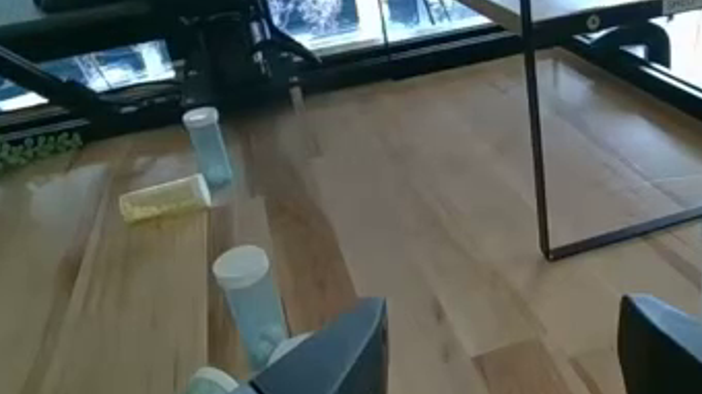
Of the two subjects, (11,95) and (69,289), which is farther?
(11,95)

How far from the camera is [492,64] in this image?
0.74 m

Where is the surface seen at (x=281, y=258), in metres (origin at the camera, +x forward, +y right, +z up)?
(0.460, -0.044, -0.042)

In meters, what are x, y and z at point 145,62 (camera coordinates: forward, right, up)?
(0.929, -0.264, 0.176)

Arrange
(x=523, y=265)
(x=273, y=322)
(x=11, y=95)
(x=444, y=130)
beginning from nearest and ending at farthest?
(x=273, y=322), (x=523, y=265), (x=444, y=130), (x=11, y=95)

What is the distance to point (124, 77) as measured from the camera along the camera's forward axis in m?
0.88

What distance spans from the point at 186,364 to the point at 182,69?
52.5 centimetres

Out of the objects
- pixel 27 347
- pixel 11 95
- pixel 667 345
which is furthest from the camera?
pixel 11 95

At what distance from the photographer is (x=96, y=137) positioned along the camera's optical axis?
0.73 meters

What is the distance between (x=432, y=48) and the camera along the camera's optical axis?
2.505 ft

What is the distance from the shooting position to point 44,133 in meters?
0.72

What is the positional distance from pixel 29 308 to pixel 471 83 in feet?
1.48

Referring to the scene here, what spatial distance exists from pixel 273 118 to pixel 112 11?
0.48m

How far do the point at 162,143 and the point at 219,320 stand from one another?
1.066ft

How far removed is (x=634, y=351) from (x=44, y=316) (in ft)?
1.41

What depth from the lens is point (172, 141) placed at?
69.0cm

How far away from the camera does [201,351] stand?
0.39 metres

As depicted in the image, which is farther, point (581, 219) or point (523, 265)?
point (581, 219)

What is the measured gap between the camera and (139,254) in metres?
0.50

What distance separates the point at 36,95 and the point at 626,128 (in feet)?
2.01

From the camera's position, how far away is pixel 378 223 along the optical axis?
475 millimetres

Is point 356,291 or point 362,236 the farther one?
point 362,236

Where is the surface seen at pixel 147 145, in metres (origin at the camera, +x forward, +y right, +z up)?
(0.690, -0.195, 0.050)
